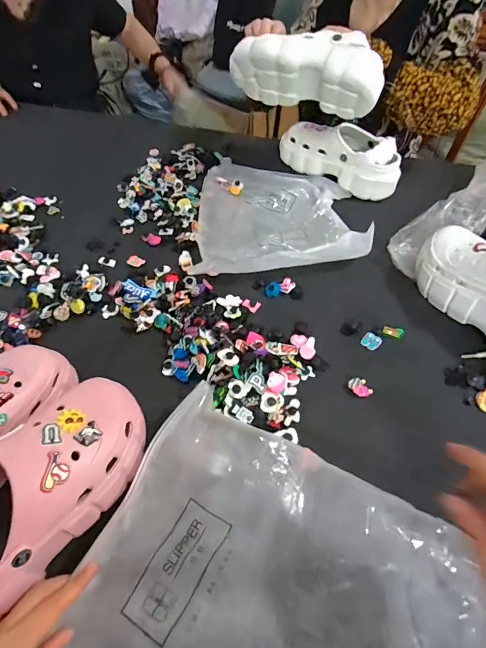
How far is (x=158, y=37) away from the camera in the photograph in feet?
7.540

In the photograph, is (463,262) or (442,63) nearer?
(463,262)

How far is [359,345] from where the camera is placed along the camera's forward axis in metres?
0.530

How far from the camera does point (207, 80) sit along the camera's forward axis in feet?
6.701

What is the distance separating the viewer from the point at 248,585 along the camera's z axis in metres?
0.353

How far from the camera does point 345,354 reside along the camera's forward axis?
0.524m

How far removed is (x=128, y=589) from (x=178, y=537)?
6.3 centimetres

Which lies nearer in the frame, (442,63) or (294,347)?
(294,347)

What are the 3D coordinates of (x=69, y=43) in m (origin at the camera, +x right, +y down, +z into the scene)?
(-0.526, -0.849, 1.111)

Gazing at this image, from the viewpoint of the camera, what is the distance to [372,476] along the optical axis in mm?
463

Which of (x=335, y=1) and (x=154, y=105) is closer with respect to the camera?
(x=335, y=1)

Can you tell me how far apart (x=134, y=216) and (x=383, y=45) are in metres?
0.545

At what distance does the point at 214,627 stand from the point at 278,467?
15.2 centimetres

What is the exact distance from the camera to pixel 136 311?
1.861 feet

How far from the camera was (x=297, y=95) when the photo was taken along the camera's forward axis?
2.272ft

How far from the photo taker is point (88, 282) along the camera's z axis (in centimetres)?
60.3

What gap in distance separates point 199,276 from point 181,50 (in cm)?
237.1

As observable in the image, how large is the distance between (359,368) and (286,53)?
540 mm

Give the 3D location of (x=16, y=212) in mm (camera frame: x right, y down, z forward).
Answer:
(-445, -220, 722)

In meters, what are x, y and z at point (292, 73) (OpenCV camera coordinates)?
(0.088, -0.440, 0.645)

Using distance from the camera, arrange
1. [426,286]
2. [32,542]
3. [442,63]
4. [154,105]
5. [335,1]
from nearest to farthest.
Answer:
[32,542] → [426,286] → [442,63] → [335,1] → [154,105]

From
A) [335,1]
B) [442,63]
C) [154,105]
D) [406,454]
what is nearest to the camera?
[406,454]

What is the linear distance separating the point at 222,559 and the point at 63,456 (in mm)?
184
